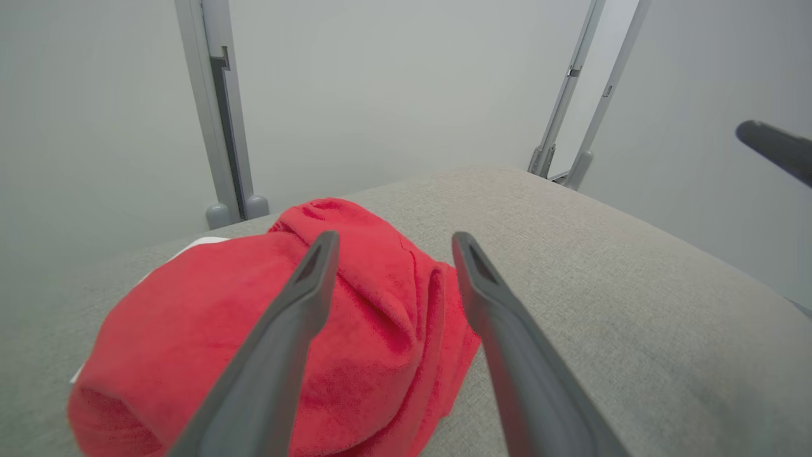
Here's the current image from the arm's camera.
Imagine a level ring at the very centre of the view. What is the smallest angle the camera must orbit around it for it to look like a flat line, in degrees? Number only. 34
